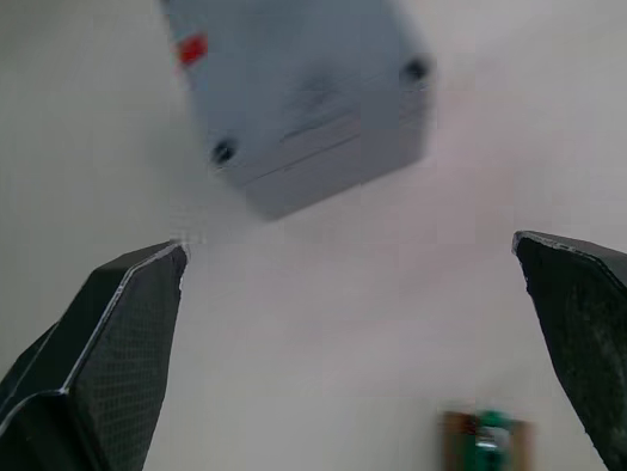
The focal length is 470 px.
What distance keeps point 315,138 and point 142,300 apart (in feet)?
0.257

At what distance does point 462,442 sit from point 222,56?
0.144 metres

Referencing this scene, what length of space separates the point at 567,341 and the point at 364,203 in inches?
4.22

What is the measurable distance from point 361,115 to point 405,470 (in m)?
0.114

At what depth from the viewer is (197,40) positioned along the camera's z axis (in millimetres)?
152

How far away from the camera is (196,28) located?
154 mm

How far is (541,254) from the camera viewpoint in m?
0.090

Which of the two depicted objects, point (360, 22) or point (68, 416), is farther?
point (360, 22)

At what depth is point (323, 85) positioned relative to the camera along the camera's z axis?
0.136 meters

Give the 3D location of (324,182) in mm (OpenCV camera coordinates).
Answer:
(4, -19, 168)

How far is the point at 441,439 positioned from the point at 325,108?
0.363 feet

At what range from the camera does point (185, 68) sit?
150mm

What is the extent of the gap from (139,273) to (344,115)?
7.8 cm

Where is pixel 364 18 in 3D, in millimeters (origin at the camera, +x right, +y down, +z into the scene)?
(16, -66, 140)

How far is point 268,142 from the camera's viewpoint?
135 millimetres

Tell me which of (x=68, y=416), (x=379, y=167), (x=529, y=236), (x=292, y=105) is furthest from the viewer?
(x=379, y=167)

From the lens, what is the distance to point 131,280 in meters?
0.074

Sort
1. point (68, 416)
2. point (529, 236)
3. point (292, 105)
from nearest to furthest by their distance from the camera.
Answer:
point (68, 416) → point (529, 236) → point (292, 105)

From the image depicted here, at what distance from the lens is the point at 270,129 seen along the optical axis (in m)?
0.136

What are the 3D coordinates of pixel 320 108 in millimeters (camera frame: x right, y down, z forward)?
(2, -37, 134)

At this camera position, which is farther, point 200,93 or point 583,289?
point 200,93

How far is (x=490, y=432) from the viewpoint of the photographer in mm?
140

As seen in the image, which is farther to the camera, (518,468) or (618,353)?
(518,468)
